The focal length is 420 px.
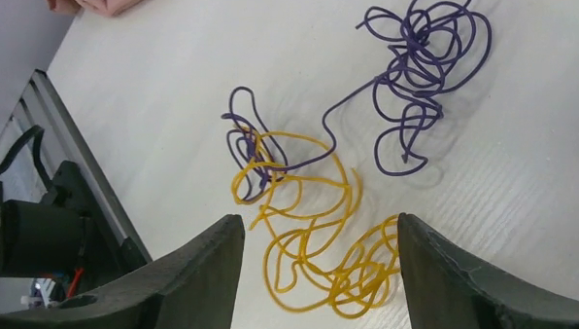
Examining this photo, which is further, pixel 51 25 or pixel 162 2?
pixel 51 25

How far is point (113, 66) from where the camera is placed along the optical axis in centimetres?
45.4

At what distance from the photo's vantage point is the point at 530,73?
7.48 inches

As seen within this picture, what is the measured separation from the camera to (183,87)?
0.365 m

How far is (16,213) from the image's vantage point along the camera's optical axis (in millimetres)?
341

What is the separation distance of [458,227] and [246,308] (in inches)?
5.59

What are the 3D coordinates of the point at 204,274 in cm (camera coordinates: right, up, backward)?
(-2.0, -2.7, -10.3)

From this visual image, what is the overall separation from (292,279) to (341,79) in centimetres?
12.5

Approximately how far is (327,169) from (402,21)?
0.096 m

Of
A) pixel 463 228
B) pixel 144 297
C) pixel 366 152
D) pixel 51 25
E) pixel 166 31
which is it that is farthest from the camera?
pixel 51 25

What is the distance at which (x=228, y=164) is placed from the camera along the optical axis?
306 millimetres

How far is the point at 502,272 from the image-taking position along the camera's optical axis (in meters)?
0.089

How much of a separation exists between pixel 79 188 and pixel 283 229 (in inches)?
9.89

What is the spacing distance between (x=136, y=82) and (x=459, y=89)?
31.4 centimetres

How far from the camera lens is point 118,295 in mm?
80

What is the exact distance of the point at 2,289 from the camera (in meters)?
0.484

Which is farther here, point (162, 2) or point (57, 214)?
point (162, 2)

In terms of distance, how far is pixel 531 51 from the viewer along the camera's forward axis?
7.58 inches

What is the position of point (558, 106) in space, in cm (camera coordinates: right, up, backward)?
(12.1, 2.6, -17.9)

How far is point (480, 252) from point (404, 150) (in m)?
0.064

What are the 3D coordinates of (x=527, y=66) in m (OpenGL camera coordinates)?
(0.114, 0.047, -0.192)

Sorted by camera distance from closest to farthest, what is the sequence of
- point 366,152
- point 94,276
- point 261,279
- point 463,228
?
point 463,228, point 366,152, point 261,279, point 94,276

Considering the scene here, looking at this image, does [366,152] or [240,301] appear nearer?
[366,152]
